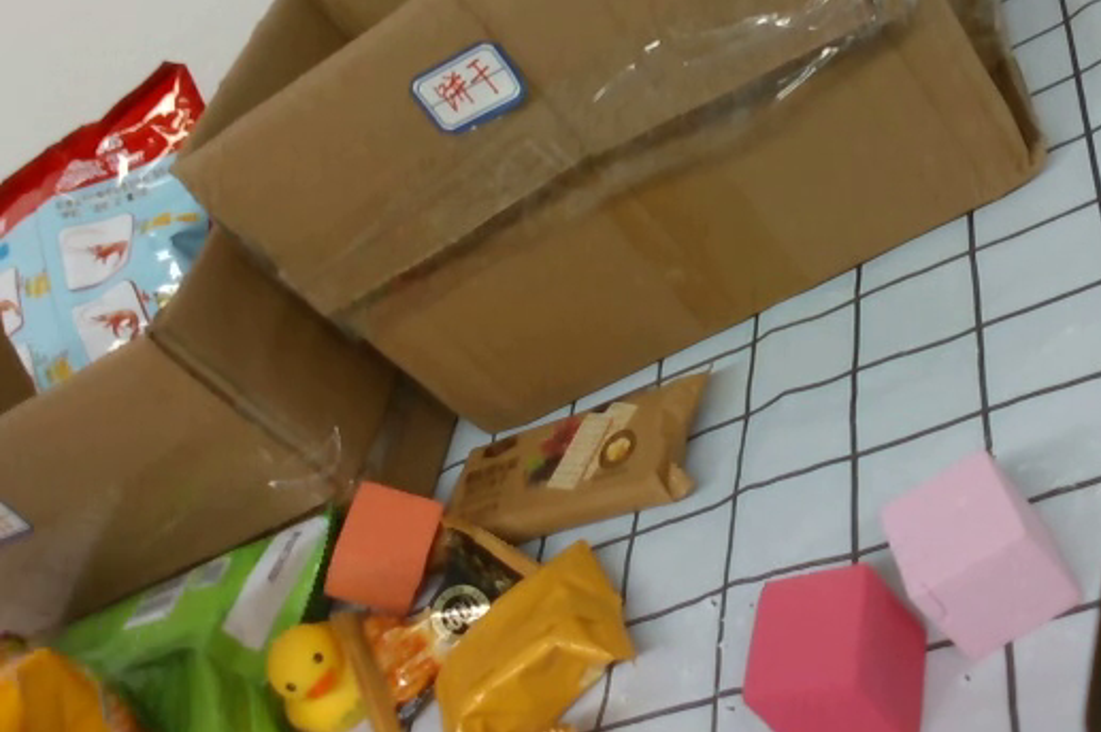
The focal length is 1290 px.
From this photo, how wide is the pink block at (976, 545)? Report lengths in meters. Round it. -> 0.04
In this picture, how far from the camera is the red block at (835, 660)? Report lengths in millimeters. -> 343
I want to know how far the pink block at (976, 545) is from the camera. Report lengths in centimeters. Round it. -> 34
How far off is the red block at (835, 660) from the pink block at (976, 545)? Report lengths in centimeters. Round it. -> 5
